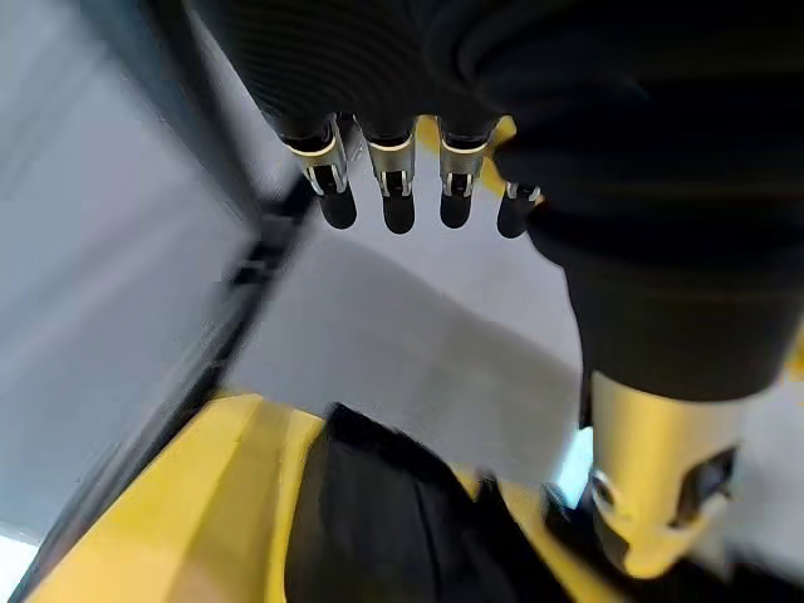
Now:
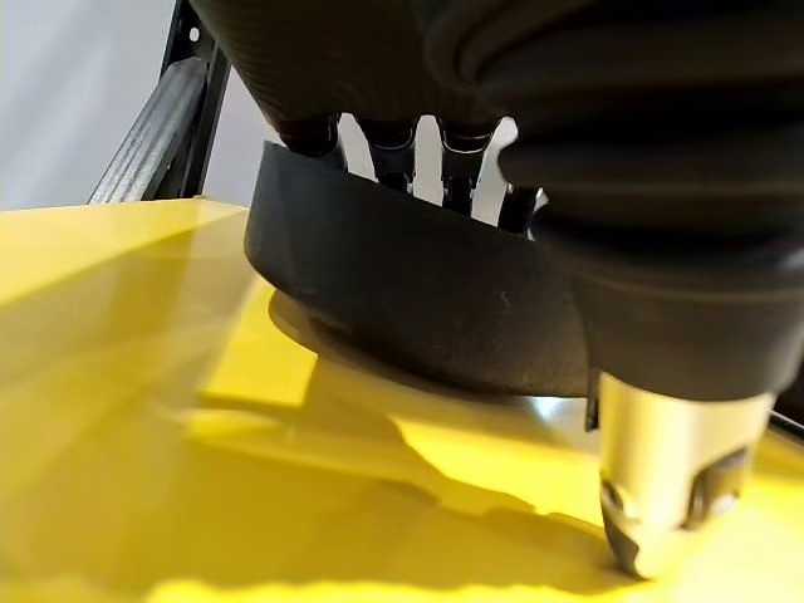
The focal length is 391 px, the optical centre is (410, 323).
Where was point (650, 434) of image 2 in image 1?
on the gripper
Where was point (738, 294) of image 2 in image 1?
on the gripper
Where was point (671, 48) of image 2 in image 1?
on the gripper
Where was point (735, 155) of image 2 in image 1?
on the gripper
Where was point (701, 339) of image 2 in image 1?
on the gripper
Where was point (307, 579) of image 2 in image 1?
out of view
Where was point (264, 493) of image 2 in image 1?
out of view
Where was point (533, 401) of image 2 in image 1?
out of view
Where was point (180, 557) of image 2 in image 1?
out of view
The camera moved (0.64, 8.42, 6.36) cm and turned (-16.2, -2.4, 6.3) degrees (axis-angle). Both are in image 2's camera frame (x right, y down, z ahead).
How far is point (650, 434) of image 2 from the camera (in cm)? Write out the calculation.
Match in image 1: it moves with the camera, so can't triangulate
Depth ≈ 6.5 cm
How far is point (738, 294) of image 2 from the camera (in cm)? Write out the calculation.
Match in image 1: it moves with the camera, so can't triangulate
Depth ≈ 4.9 cm
